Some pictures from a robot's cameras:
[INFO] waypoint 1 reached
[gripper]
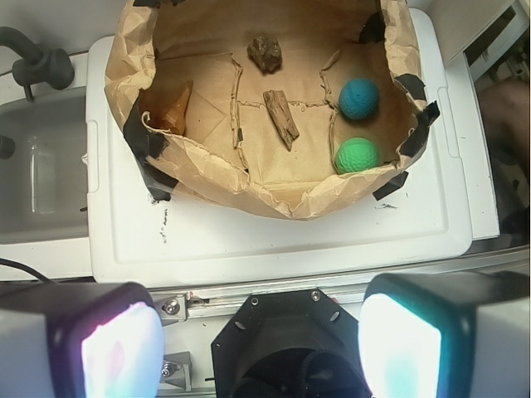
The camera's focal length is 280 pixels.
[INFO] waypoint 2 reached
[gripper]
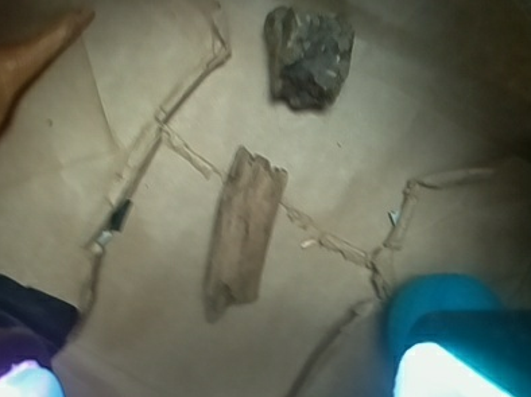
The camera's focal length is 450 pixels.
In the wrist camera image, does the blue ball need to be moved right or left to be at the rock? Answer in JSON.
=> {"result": "left"}
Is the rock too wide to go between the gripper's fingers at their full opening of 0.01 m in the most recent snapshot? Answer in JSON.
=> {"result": true}
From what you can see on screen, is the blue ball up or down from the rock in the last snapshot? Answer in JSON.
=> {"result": "down"}
